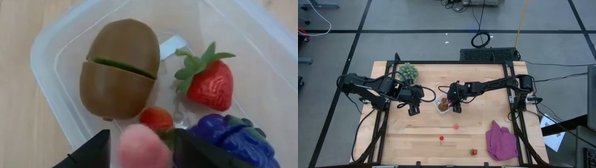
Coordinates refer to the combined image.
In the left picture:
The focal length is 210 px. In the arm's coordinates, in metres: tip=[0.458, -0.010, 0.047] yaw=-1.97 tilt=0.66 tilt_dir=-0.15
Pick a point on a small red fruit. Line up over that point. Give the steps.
Small red fruit: at (157, 119)
Going straight down, the gripper lands at: (142, 138)
Gap right in the image ≈ 0.007 m
Gap up in the image ≈ 0.015 m
Image right, in the arm's axes = (cos(yaw), sin(yaw)) = (cos(-1.97), sin(-1.97)) = (-0.389, -0.921)
Image up, in the arm's axes = (-sin(yaw), cos(yaw)) = (0.921, -0.389)
Move = gap right · image right + gap up · image up = 0.007 · (-0.389, -0.921) + 0.015 · (0.921, -0.389) = (0.011, -0.012) m
New position = tip + move = (0.458, -0.010) + (0.011, -0.012) = (0.469, -0.022) m
Distance to move = √(0.011² + (-0.012)²) = 0.016 m
Lined up before moving (within 0.02 m)? 0.016 < 0.02, so yes
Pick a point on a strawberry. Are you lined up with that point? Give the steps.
Strawberry: at (209, 84)
Going straight down, the gripper lands at: (142, 138)
Gap right in the image ≈ 0.041 m
Gap up in the image ≈ 0.035 m
Image right, in the arm's axes = (cos(yaw), sin(yaw)) = (cos(-1.97), sin(-1.97)) = (-0.389, -0.921)
Image up, in the arm's axes = (-sin(yaw), cos(yaw)) = (0.921, -0.389)
Move = gap right · image right + gap up · image up = 0.041 · (-0.389, -0.921) + 0.035 · (0.921, -0.389) = (0.016, -0.051) m
New position = tip + move = (0.458, -0.010) + (0.016, -0.051) = (0.474, -0.061) m
Distance to move = √(0.016² + (-0.051)²) = 0.053 m
Lined up (within 0.02 m)? 0.053 ≥ 0.02, so no
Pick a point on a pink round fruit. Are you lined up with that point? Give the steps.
Pink round fruit: at (144, 151)
Going straight down, the gripper lands at: (142, 138)
Gap right in the image ≈ 0.000 m
Gap up in the image ≈ -0.006 m
Image right, in the arm's axes = (cos(yaw), sin(yaw)) = (cos(-1.97), sin(-1.97)) = (-0.389, -0.921)
Image up, in the arm's axes = (-sin(yaw), cos(yaw)) = (0.921, -0.389)
Move = gap right · image right + gap up · image up = 0.000 · (-0.389, -0.921) + (-0.006) · (0.921, -0.389) = (-0.006, 0.002) m
New position = tip + move = (0.458, -0.010) + (-0.006, 0.002) = (0.452, -0.008) m
Distance to move = √((-0.006)² + 0.002²) = 0.006 m
Lined up (within 0.02 m)? 0.006 < 0.02, so yes
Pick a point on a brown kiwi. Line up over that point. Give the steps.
Brown kiwi: at (120, 67)
Going straight down, the gripper lands at: (142, 138)
Gap right in the image ≈ -0.012 m
Gap up in the image ≈ 0.042 m
Image right, in the arm's axes = (cos(yaw), sin(yaw)) = (cos(-1.97), sin(-1.97)) = (-0.389, -0.921)
Image up, in the arm's axes = (-sin(yaw), cos(yaw)) = (0.921, -0.389)
Move = gap right · image right + gap up · image up = -0.012 · (-0.389, -0.921) + 0.042 · (0.921, -0.389) = (0.043, -0.005) m
New position = tip + move = (0.458, -0.010) + (0.043, -0.005) = (0.501, -0.015) m
Distance to move = √(0.043² + (-0.005)²) = 0.043 m
Lined up before moving (within 0.02 m)? 0.043 ≥ 0.02, so no
